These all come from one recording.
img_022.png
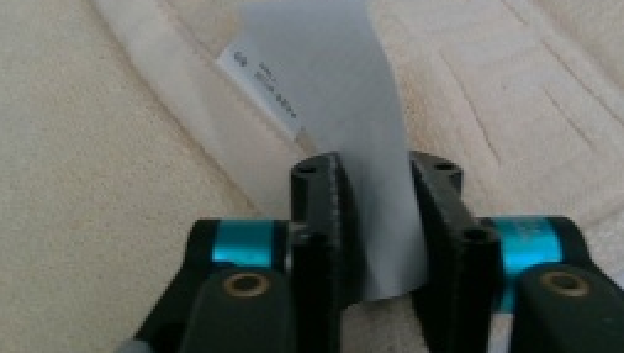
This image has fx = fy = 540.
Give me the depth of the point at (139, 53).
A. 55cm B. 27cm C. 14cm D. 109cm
C

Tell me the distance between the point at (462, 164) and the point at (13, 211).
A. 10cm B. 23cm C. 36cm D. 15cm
A

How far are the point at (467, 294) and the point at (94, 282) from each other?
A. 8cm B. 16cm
A

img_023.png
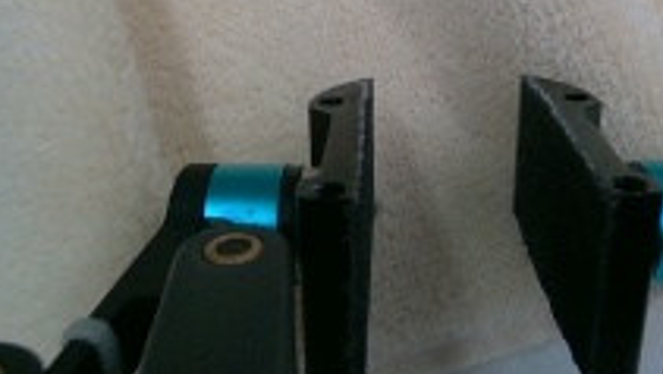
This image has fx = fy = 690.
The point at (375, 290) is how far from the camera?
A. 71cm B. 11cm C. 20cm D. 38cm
B

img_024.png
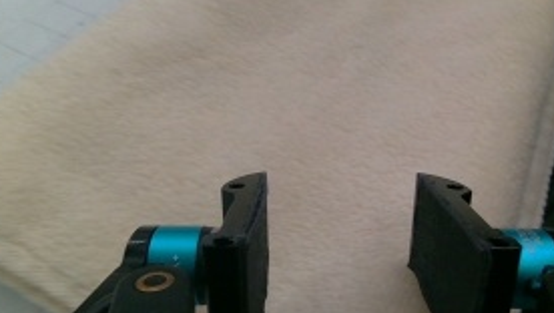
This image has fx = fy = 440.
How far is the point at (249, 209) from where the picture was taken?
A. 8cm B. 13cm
A

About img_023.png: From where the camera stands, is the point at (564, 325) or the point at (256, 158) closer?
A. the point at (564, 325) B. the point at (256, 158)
A

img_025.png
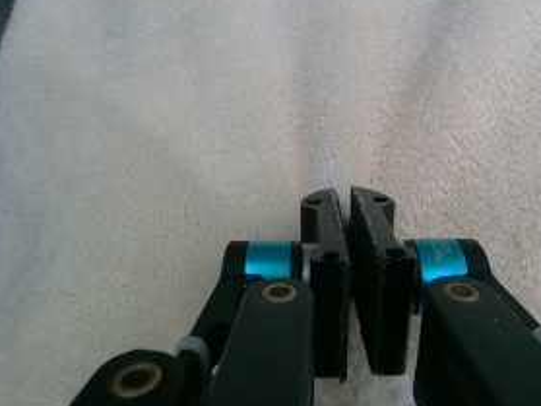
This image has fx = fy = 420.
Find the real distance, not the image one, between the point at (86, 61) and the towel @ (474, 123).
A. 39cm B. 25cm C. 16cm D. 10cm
C

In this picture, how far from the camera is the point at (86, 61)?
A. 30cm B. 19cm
B

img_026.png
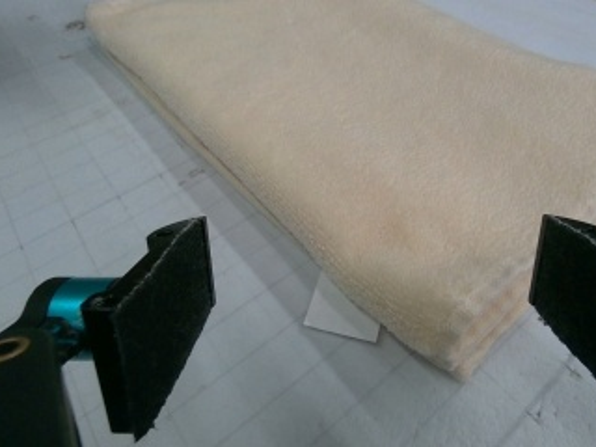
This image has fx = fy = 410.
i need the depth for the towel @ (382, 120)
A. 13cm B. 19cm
B

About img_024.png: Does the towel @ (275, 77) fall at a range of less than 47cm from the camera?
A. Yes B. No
A

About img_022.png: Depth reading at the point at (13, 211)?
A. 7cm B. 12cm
B

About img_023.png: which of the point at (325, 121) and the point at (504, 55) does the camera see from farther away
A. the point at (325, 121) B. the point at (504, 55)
B

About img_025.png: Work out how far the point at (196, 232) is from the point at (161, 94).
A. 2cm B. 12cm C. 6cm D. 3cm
C

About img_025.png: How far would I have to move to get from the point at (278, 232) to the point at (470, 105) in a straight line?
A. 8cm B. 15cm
A

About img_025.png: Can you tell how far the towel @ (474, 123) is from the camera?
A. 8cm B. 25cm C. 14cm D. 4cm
C

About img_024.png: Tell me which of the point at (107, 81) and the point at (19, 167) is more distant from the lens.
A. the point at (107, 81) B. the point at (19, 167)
A

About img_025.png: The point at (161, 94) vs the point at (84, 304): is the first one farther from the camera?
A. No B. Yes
B

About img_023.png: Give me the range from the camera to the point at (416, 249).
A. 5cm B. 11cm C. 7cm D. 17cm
B

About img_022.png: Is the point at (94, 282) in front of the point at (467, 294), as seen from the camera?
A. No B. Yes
A

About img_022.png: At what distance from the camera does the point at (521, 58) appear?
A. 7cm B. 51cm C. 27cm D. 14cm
D

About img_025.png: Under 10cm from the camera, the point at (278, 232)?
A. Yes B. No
B

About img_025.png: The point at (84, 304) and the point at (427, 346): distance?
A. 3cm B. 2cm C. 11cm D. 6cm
C

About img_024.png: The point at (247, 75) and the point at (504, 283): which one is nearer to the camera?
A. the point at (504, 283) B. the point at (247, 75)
A

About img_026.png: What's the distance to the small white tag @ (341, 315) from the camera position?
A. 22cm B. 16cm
B

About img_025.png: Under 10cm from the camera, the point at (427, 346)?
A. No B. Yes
B

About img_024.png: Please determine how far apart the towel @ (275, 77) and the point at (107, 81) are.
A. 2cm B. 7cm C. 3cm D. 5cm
B

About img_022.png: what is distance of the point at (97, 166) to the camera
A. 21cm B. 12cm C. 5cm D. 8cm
B

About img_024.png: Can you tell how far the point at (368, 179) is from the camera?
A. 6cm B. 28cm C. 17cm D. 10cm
C

